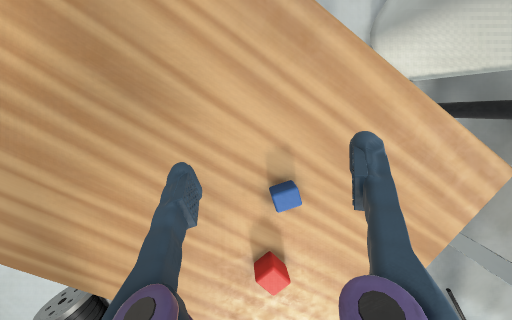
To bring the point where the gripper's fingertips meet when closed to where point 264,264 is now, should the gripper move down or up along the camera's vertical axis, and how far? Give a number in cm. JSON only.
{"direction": "down", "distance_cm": 20.9}

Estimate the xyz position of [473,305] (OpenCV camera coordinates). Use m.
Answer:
(1.798, 1.203, 1.659)

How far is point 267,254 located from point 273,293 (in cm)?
7.3

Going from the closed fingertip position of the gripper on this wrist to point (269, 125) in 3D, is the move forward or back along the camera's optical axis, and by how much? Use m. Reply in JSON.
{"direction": "forward", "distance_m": 0.224}

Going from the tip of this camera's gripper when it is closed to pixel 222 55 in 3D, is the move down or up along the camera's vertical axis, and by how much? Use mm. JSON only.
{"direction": "up", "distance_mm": 171}

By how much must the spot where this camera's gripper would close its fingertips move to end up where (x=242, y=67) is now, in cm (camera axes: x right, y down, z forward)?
(-3.0, -15.5, 19.3)

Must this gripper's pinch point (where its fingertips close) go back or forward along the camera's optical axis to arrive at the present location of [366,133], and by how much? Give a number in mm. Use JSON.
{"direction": "back", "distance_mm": 26}

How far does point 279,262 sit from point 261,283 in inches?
2.21

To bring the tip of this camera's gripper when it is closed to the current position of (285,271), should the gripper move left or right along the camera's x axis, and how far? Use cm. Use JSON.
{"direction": "right", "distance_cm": 5.3}

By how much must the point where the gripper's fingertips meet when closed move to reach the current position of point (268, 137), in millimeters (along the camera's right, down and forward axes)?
(14, -45, 230)

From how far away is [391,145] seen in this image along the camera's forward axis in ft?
1.29

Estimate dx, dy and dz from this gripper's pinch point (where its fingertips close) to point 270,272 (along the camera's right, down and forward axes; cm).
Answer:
(2.0, 21.5, 25.4)

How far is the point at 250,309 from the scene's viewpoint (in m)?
0.48

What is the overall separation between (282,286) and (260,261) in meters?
0.06

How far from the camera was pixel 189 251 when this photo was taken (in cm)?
41.7

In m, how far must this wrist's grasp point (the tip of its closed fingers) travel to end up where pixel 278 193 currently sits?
0.23

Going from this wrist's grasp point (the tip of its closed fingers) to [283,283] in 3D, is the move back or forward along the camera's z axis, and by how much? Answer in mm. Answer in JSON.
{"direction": "forward", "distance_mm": 265}

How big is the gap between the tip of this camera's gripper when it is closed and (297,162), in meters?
0.26

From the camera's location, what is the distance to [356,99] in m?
0.36

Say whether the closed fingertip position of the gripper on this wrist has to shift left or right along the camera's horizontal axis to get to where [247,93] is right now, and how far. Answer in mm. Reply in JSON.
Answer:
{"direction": "left", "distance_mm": 23}
